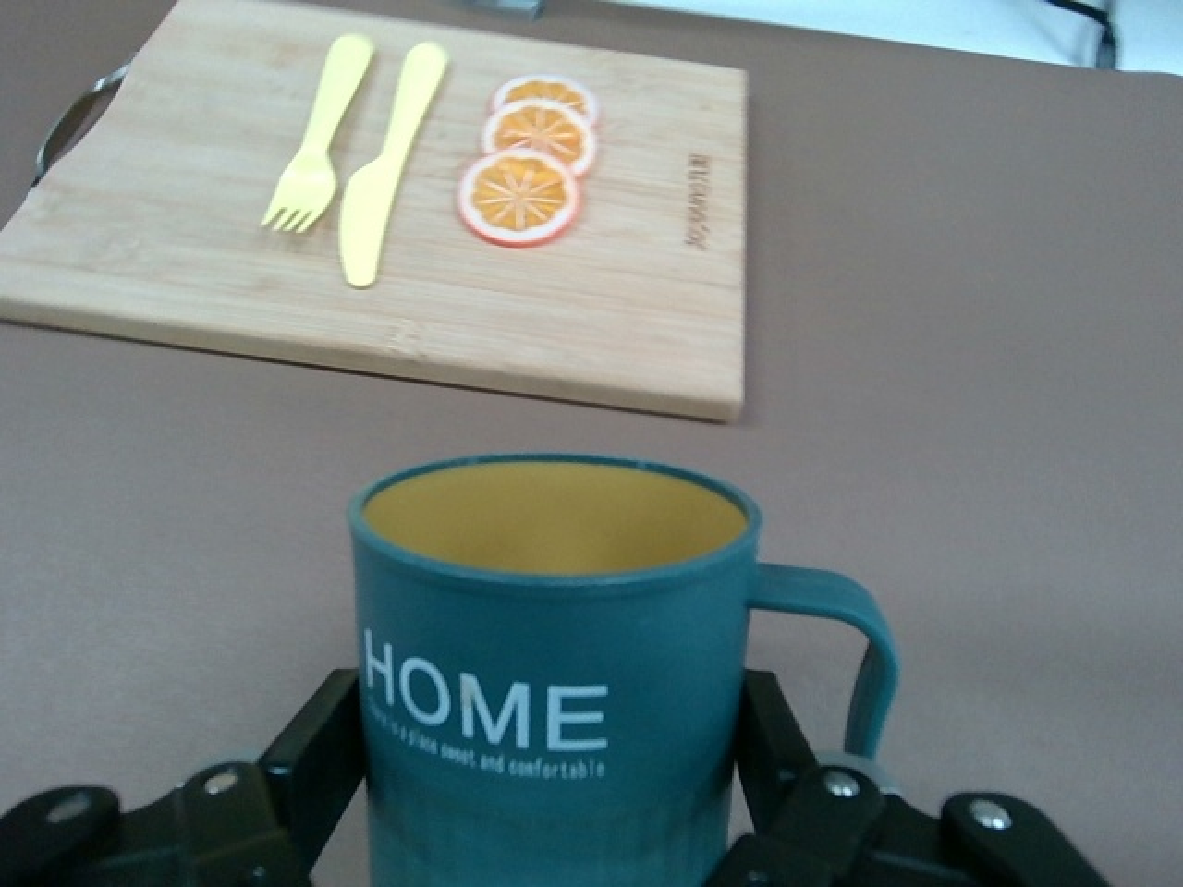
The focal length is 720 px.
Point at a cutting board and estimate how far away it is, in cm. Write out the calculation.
Position in the image: (137, 241)
Edges: (73, 152), (743, 246)
Apparent size = sqrt((743 - 73)^2 + (246 - 152)^2) = 677 px
True size: about 32.1 cm
Distance from the camera = focal length * true size / apparent size = 720 * 32.1 / 677 = 34.1 cm
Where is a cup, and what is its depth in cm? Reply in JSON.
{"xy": [557, 601], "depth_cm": 10.1}
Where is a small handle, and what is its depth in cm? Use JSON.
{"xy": [790, 590], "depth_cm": 13.1}
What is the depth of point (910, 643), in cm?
26.6
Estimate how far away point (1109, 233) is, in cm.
39.7
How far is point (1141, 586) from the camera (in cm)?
28.7
